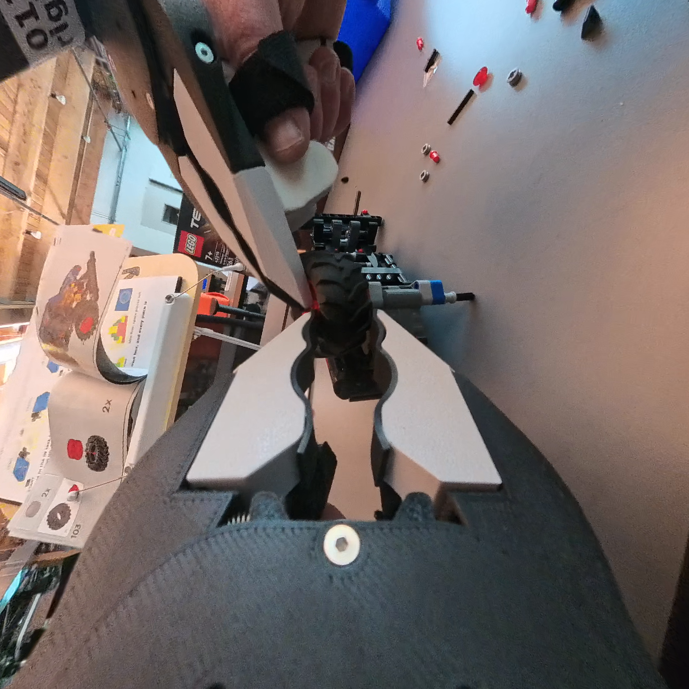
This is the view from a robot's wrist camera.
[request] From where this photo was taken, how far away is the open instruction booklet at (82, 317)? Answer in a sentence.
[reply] The distance from the camera to the open instruction booklet at (82, 317) is 278 millimeters.
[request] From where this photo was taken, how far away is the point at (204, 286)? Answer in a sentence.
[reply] The distance from the camera to the point at (204, 286) is 3183 millimeters.
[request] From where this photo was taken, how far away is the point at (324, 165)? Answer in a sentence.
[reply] The distance from the camera to the point at (324, 165) is 144 millimeters.
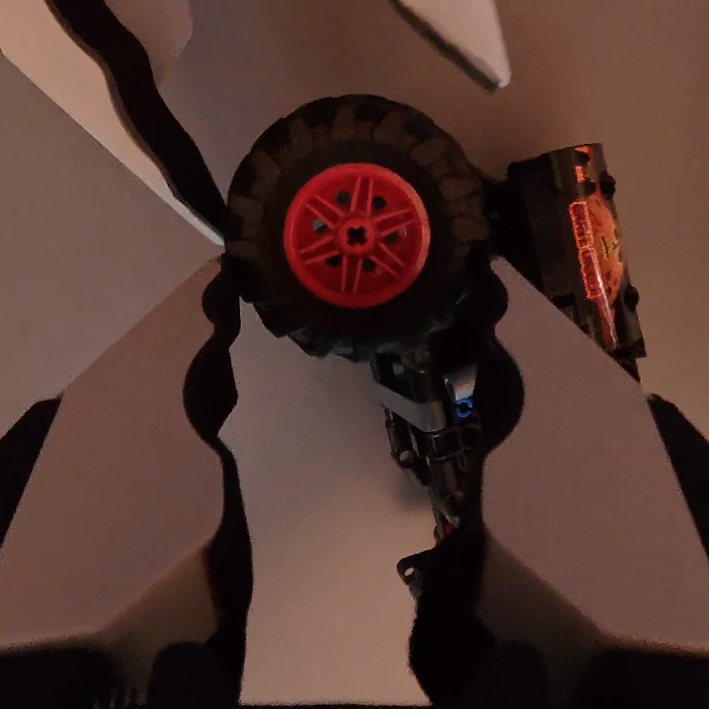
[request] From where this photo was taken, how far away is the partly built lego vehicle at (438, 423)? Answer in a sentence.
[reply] The distance from the camera to the partly built lego vehicle at (438, 423) is 179 millimeters.
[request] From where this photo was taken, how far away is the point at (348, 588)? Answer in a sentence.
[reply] The distance from the camera to the point at (348, 588) is 260 millimeters.
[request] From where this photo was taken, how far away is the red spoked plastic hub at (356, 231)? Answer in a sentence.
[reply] The distance from the camera to the red spoked plastic hub at (356, 231) is 135 millimeters.
